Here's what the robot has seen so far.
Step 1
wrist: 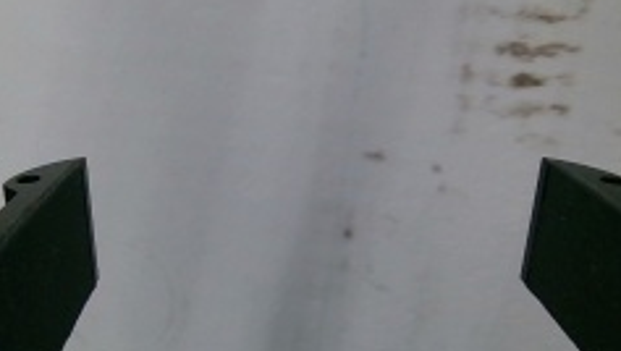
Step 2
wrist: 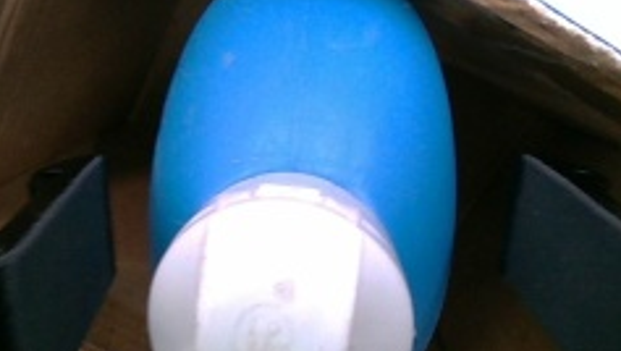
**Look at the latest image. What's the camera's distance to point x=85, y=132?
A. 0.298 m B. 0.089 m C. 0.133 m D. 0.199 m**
D

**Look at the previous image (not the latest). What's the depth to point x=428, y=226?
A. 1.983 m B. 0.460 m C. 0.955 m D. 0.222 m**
D

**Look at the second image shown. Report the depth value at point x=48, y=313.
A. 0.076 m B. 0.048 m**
A

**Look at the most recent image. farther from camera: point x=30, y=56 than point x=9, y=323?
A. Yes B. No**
A

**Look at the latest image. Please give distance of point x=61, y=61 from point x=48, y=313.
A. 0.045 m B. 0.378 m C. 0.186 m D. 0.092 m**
D

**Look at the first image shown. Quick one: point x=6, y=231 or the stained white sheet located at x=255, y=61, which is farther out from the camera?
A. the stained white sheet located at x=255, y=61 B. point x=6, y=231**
A

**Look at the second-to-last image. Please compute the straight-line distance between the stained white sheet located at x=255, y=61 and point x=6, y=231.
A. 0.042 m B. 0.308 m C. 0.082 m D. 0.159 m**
D

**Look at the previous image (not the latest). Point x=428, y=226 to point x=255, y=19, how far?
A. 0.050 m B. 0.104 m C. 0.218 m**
B

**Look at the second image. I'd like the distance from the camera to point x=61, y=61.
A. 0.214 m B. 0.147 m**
B

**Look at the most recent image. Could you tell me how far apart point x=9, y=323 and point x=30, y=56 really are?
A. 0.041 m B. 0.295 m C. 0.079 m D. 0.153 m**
C

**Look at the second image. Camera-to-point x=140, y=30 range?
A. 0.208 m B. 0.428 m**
A

